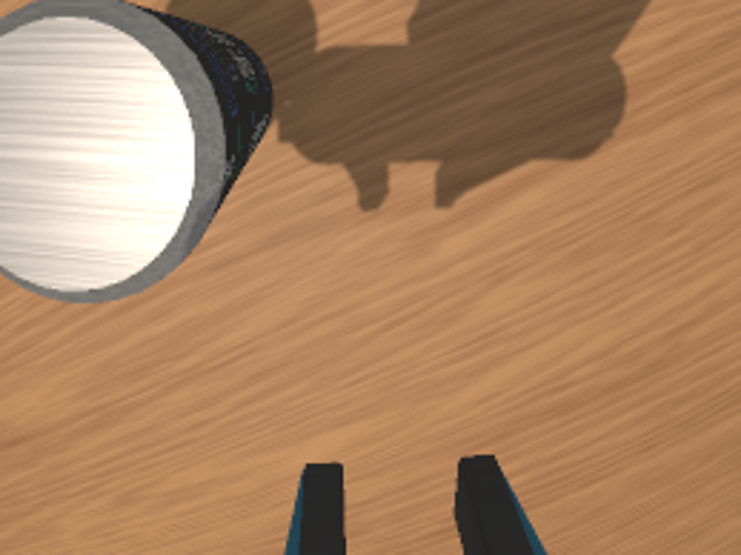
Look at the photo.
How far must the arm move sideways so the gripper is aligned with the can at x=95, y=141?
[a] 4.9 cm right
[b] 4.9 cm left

b

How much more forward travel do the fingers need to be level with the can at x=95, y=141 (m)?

0.006 m

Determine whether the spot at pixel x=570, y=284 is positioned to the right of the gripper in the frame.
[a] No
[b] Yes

b

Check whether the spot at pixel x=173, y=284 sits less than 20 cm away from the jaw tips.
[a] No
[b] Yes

b

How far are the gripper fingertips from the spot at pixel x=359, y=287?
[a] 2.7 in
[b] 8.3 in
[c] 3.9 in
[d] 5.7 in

d

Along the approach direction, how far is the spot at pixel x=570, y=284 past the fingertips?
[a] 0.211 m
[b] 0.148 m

b

